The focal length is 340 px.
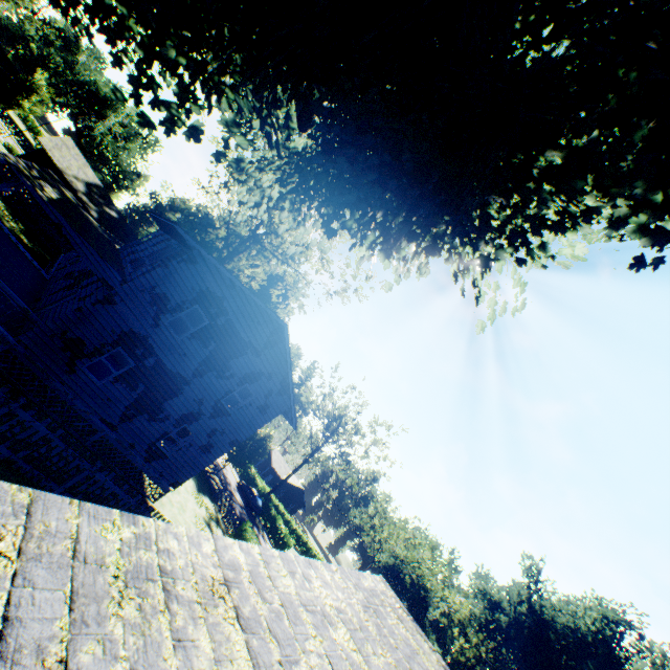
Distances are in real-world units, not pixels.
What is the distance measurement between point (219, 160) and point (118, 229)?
93.5ft

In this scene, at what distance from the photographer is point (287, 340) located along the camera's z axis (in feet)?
57.5

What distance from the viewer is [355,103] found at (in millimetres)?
4766

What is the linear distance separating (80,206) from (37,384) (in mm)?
12409

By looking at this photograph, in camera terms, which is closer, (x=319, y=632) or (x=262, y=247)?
(x=319, y=632)

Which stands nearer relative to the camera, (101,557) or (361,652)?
(101,557)

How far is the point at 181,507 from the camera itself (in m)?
20.6

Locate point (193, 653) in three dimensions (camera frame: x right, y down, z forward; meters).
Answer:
(-1.03, 2.33, 2.44)

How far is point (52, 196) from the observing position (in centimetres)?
1331

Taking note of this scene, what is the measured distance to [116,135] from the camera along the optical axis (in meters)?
72.8

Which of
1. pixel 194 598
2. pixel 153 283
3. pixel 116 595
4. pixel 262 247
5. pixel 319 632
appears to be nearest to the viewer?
pixel 116 595

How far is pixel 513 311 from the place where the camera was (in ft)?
40.9

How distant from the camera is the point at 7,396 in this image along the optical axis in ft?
30.2

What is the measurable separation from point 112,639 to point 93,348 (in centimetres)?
1398

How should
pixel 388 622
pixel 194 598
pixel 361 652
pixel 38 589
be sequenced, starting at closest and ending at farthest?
pixel 38 589, pixel 194 598, pixel 361 652, pixel 388 622

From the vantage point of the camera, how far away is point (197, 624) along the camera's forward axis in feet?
8.76

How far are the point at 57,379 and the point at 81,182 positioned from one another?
94.2ft

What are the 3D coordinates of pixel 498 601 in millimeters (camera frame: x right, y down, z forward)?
(27953, 45457, 57156)

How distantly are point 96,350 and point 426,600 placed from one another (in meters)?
76.8

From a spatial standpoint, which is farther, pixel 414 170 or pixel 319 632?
pixel 414 170

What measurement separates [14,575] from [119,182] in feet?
318

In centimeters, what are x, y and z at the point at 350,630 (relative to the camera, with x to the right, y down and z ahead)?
(19, 362, 410)

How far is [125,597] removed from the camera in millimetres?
2436
